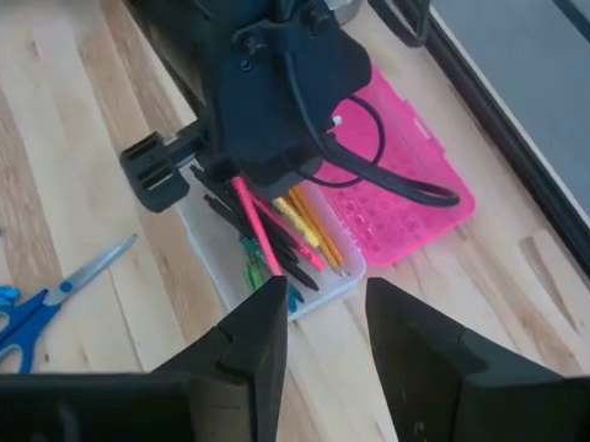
<question>Range to the pink pen at (304,247)?</question>
<answer>Approximately 39.9 cm.</answer>
<question>What horizontal-and-vertical displacement aligns the gripper with the scissors at (31,314)?</question>
<answer>25.4 cm left / 15.4 cm down.</answer>
<question>What forward advance puts the fingertips level with the scissors at (31,314)?</question>
<answer>Approximately 22.1 cm.</answer>
